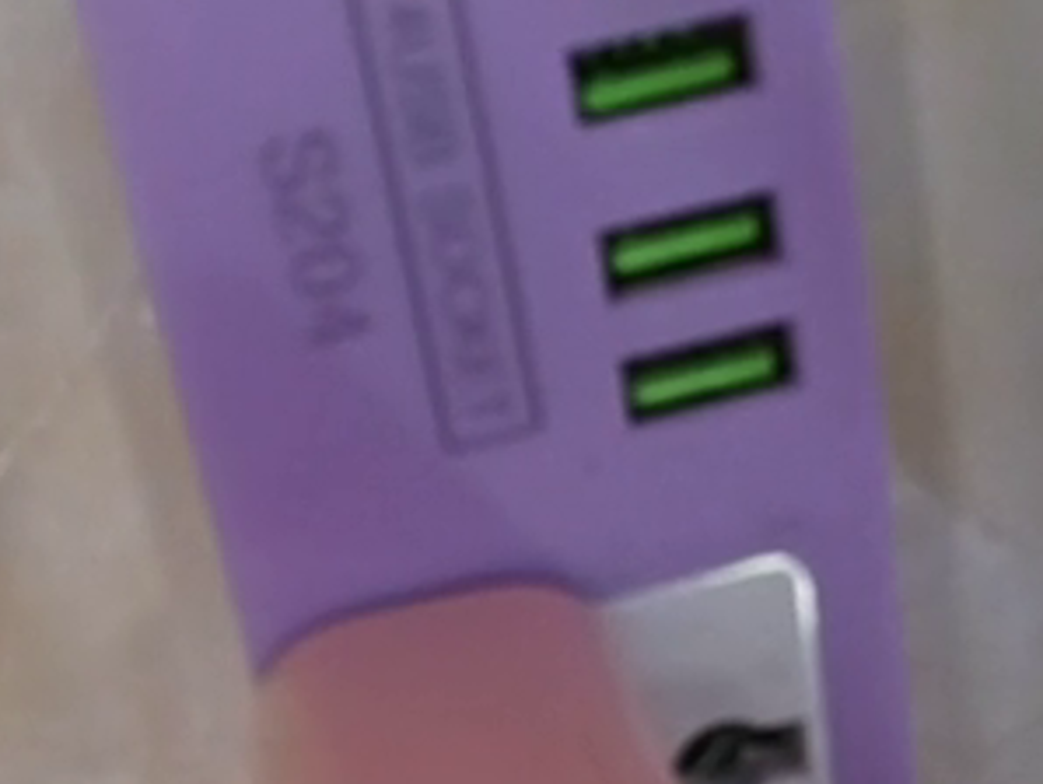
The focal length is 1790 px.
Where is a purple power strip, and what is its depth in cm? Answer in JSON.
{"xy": [337, 22], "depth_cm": 11.0}
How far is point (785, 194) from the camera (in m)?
0.12
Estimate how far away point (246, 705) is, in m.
0.16
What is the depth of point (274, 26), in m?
0.11
